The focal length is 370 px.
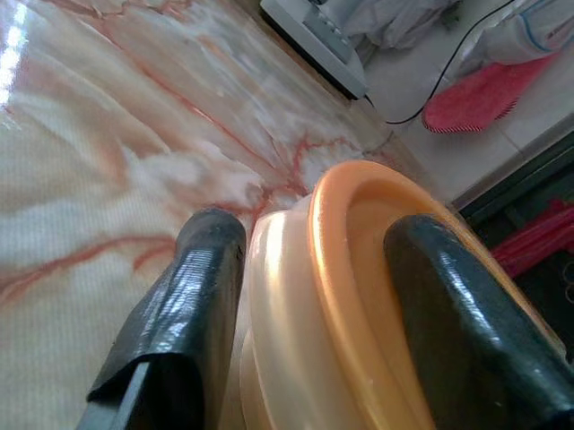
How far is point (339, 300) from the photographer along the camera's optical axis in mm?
73

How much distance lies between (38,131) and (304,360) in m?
0.124

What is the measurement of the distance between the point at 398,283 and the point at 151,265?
81 mm

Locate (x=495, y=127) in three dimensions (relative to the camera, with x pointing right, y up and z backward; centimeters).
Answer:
(46.5, 19.8, -81.5)

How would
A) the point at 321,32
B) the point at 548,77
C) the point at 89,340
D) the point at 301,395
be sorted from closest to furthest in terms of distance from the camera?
the point at 301,395, the point at 89,340, the point at 321,32, the point at 548,77

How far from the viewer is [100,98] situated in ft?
0.532

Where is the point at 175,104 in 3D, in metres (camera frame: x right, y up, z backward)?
(-0.066, 0.063, -0.205)

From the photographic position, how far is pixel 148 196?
0.470 ft

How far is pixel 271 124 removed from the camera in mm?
290

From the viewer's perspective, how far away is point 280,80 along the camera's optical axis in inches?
15.61

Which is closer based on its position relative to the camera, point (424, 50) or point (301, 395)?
point (301, 395)

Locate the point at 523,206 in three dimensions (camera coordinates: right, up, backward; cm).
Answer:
(51.5, 1.7, -79.5)

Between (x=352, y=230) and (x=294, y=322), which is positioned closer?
(x=294, y=322)

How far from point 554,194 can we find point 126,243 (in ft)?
2.943

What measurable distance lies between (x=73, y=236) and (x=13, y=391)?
0.046 m

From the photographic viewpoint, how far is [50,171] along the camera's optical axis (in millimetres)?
120

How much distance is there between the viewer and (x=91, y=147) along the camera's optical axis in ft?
0.458

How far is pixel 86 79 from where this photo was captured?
0.542 feet

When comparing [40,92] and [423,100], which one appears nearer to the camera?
[40,92]

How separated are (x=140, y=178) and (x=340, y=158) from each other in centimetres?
24.4

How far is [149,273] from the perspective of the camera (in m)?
0.119

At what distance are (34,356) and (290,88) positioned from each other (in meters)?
0.368

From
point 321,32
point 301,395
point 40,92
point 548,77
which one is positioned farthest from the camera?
point 548,77
